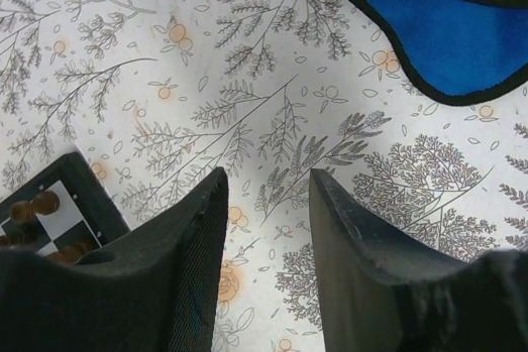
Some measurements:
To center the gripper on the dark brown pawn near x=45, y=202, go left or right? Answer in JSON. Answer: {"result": "left"}
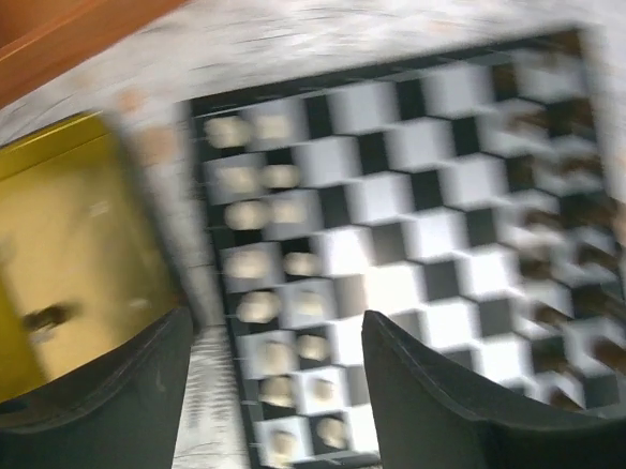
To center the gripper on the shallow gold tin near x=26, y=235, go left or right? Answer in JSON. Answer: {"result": "left"}
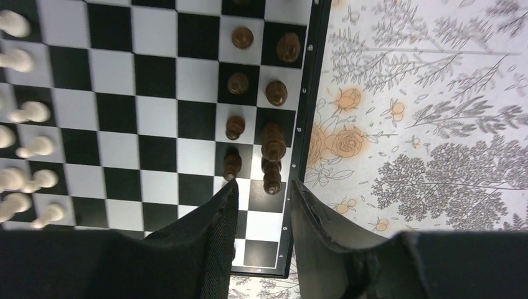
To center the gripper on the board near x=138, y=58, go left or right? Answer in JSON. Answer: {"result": "left"}
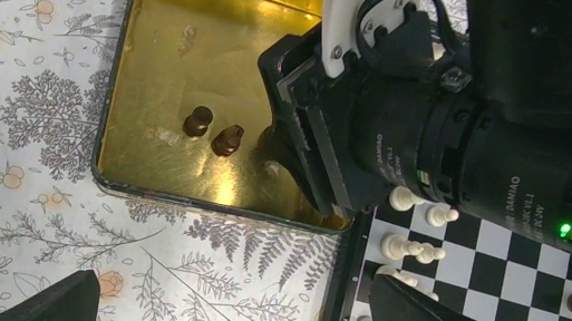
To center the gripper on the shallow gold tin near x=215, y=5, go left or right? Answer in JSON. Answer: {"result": "left"}
